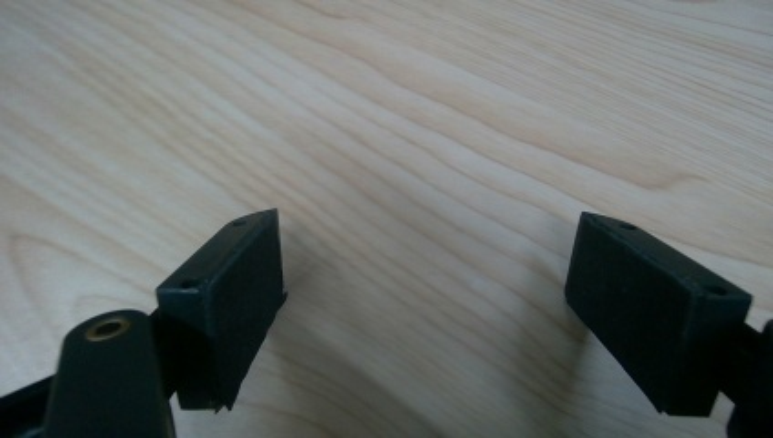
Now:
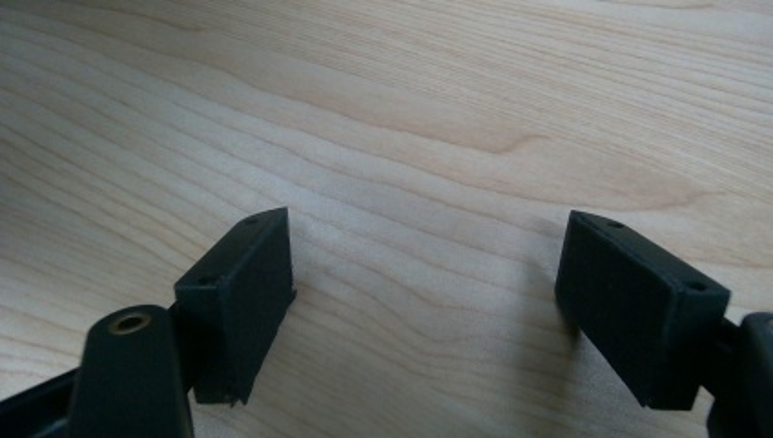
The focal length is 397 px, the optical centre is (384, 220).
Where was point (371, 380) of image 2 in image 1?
[508, 407]
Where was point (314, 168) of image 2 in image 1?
[454, 175]
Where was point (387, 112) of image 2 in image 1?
[530, 127]
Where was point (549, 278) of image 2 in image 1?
moved
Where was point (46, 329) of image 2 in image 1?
hidden
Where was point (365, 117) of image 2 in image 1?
[508, 130]
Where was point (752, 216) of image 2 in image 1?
out of view
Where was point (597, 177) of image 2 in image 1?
[761, 232]
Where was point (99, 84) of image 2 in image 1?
[244, 60]
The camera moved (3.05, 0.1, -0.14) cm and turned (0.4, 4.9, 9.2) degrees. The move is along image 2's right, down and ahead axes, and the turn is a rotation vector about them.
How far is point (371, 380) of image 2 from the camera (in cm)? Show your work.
In image 1: (508, 407)
Lens distortion: small
With the camera's turn undone = (508, 407) rotated by (-0.4, -4.9, -9.2) degrees = (500, 386)
Parallax in x = 500 - 371 = 129 px
Pixels from centre = 500 - 384 = 116 px
Depth = (focal length * move right - pixels from centre * move ahead) / parallax = (397 * 3.05 - 116 * (-0.14)) / 129 = (1210.85 - (-16.24)) / 129 = 1227.09 / 129 = 9.5 cm
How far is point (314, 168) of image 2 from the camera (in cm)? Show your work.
In image 1: (454, 175)
Lens distortion: small
With the camera's turn undone = (454, 175) rotated by (-0.4, -4.9, -9.2) degrees = (412, 170)
Parallax in x = 412 - 314 = 98 px
Pixels from centre = 412 - 384 = 28 px
Depth = (focal length * move right - pixels from centre * move ahead) / parallax = (397 * 3.05 - 28 * (-0.14)) / 98 = (1210.85 - (-3.92)) / 98 = 1214.77 / 98 = 12.4 cm
